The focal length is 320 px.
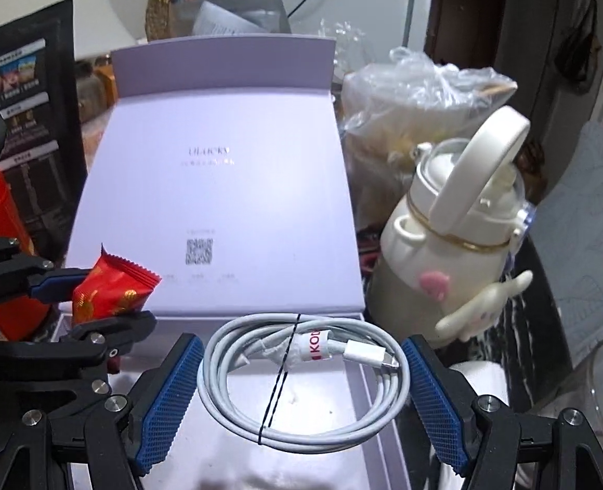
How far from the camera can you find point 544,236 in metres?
0.58

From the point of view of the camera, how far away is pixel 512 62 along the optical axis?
2279mm

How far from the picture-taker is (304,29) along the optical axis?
2.280ft

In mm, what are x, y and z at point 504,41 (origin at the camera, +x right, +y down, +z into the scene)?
(2112, -2135, 2342)

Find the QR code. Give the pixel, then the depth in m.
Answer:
[199, 250], 0.211 m

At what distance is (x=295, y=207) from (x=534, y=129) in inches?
109.40

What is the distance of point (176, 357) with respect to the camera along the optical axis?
0.09 meters

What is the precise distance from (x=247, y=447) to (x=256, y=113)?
0.27 metres

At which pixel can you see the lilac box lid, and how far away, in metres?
(216, 197), 0.228 metres

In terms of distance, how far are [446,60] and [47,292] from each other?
3.72 metres

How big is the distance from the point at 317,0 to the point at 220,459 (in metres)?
0.89

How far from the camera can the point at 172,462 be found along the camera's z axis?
163 mm

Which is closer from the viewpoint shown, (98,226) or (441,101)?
(98,226)

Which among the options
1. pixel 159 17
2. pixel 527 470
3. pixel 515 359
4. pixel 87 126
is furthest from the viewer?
pixel 159 17

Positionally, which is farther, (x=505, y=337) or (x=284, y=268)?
(x=505, y=337)

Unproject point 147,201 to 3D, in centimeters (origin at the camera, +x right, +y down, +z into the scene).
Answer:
(-11.6, -3.3, 22.2)

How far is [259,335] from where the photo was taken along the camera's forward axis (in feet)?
0.36

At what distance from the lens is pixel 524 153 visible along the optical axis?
1.82m

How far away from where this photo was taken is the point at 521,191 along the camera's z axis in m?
0.17
